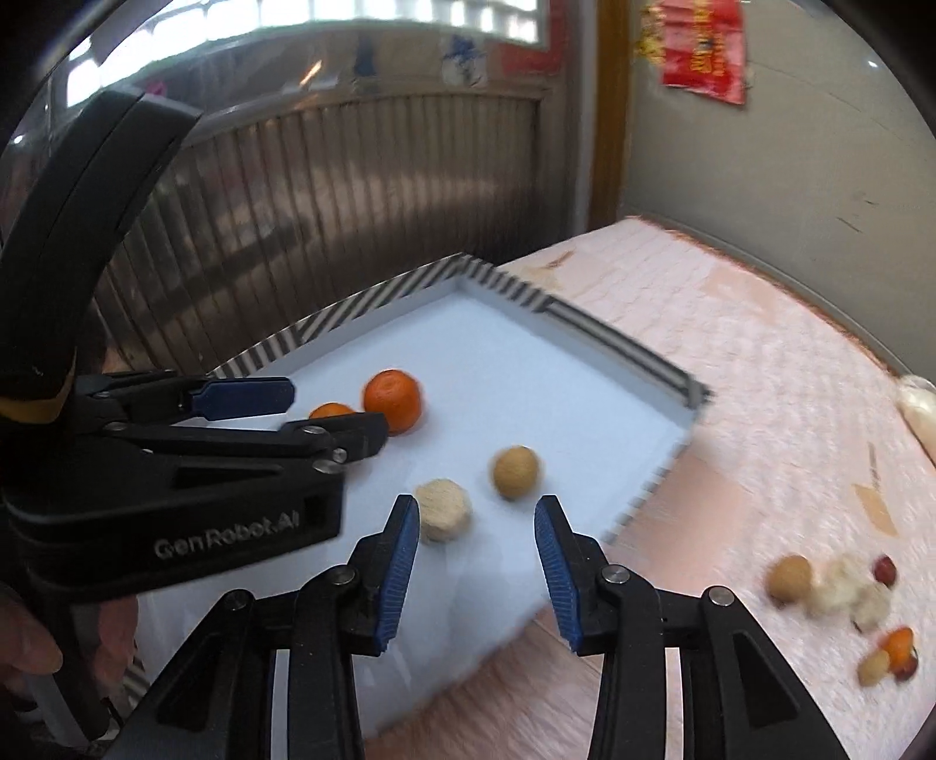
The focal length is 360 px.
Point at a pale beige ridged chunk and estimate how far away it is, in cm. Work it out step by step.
Pixel: (442, 510)
Endpoints: (439, 479), (449, 541)
Size in the image = √((449 − 439)² + (541 − 479)²) = 63 px
True size ≈ 2.8 cm
Distance from the camera = focal length × true size ÷ size in the image = 360 × 2.8 ÷ 63 = 16.0 cm
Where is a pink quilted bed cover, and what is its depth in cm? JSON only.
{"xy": [760, 363], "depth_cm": 24.3}
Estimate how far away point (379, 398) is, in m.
0.184
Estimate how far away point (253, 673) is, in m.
0.048
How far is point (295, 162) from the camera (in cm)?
25.8
